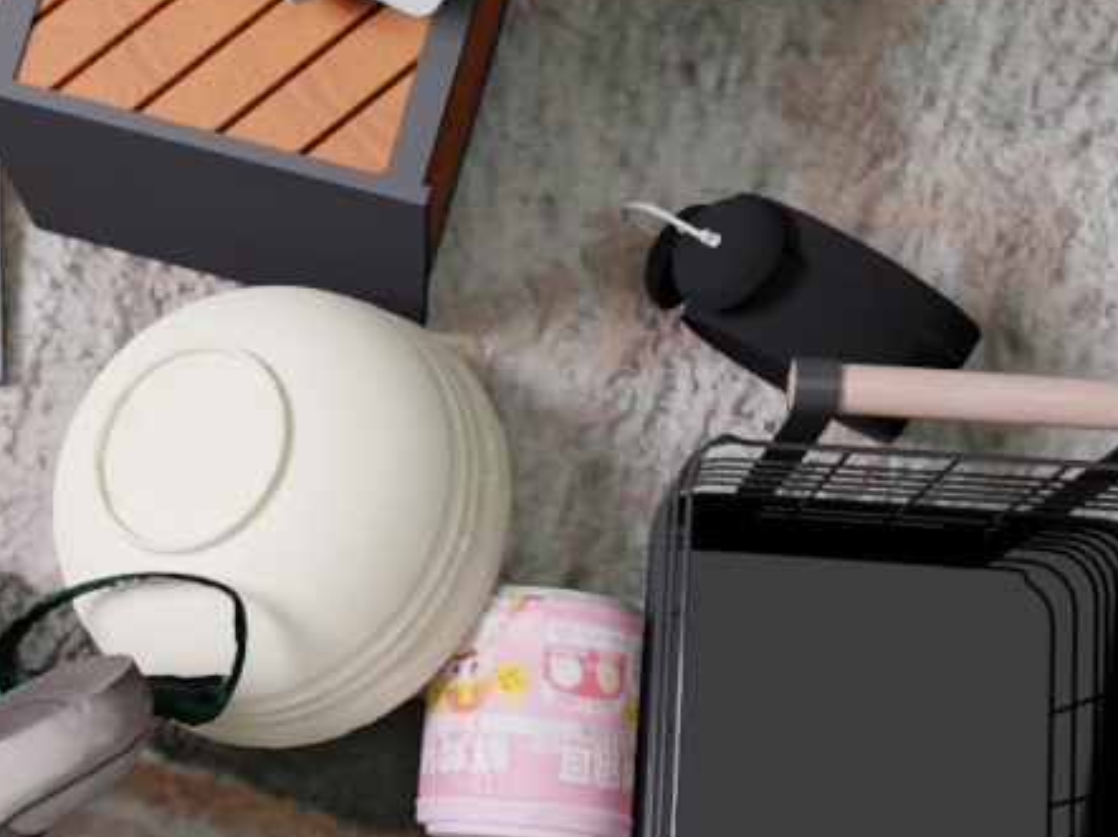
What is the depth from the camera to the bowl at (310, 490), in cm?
71.8
